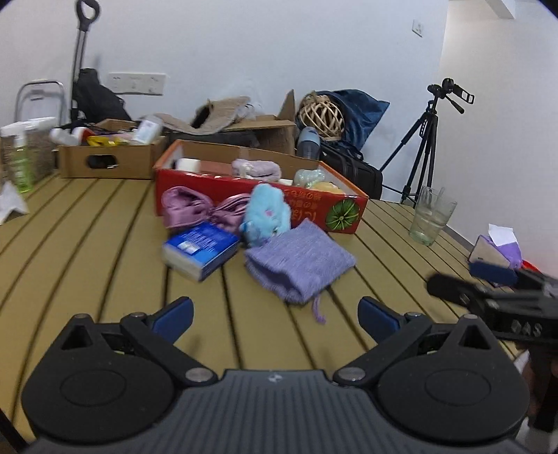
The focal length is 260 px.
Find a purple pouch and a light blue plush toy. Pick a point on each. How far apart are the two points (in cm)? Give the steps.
Purple pouch: at (301, 261), depth ≈ 27.3 cm
Light blue plush toy: at (268, 213), depth ≈ 30.0 cm
Difference in the image plane ≈ 6.3 cm
Depth difference = 30.0 - 27.3 = 2.7 cm
Total distance = sqrt(difference in the image plane^2 + depth difference^2) = sqrt(6.3^2 + 2.7^2) = 6.9 cm
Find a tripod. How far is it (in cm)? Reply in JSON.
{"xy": [427, 122], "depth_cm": 96.1}
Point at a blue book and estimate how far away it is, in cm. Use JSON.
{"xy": [200, 249], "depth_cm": 25.5}
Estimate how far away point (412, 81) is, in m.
1.101
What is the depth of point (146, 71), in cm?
79.4
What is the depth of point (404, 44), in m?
0.978
